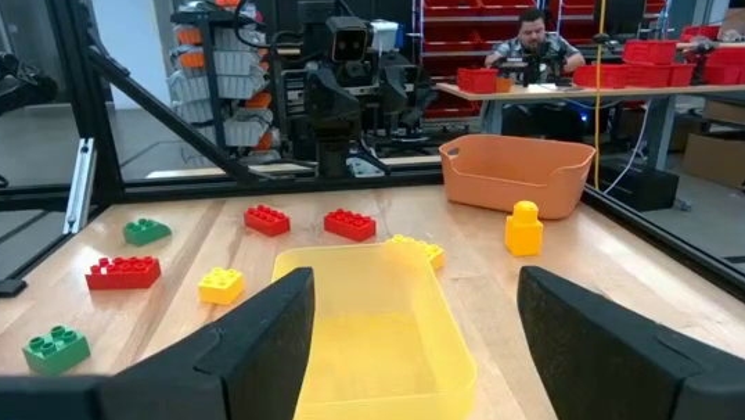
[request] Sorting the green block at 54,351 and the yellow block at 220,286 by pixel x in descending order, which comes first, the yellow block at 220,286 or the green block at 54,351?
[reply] The yellow block
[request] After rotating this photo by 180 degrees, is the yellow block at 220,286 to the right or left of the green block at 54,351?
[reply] Left
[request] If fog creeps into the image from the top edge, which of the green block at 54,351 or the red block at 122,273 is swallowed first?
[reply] The red block
